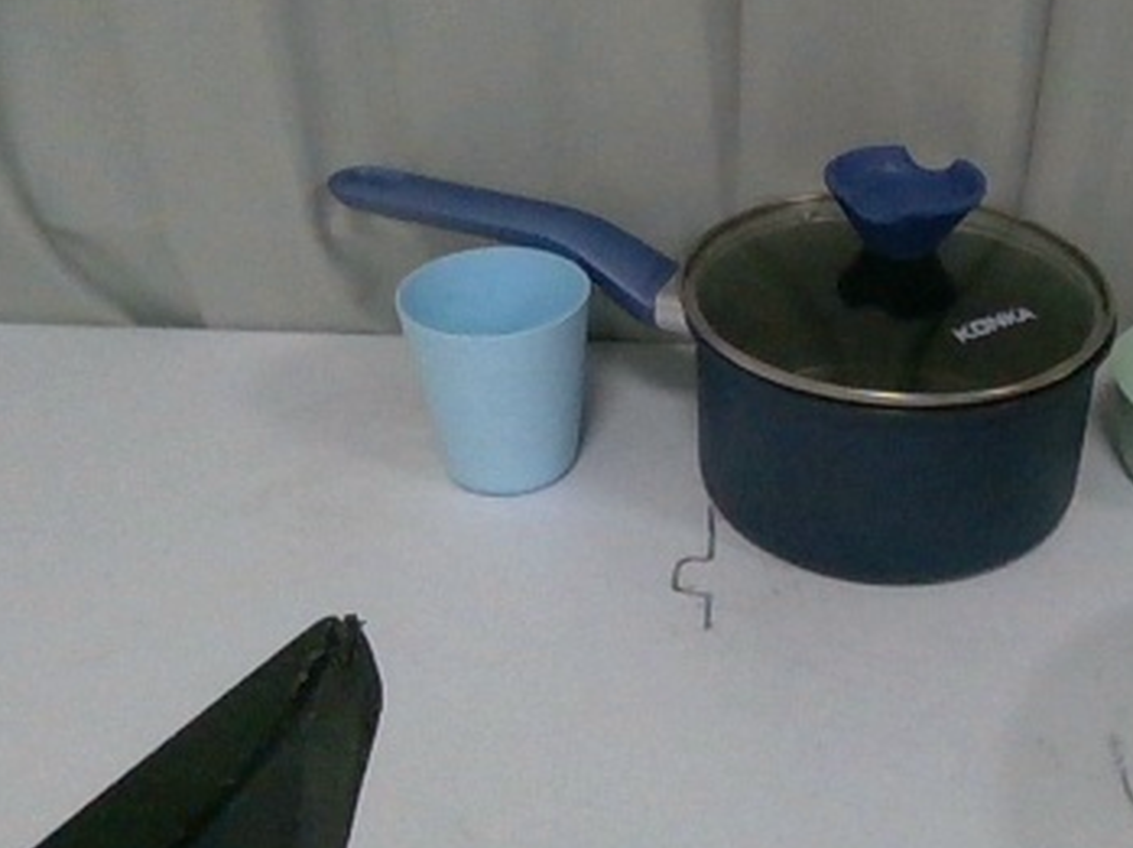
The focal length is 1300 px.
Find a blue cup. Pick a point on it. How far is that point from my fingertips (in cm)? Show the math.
Where the fingertips would meet: at (871, 630), depth ≈ 10.2 cm
Blue cup: at (475, 297), depth ≈ 55.8 cm
Ahead = object depth - fingertip depth = 55.8 - 10.2 = 45.6 cm
Right of the fingertips ≈ -13.0 cm
Down from the fingertips ≈ -4.7 cm
Distance = √(ahead² + right² + down²) = √(45.6² + (-13.0)² + (-4.7)²) = 47.6 cm
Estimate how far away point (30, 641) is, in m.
0.47
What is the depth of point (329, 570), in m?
0.51
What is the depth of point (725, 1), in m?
0.54
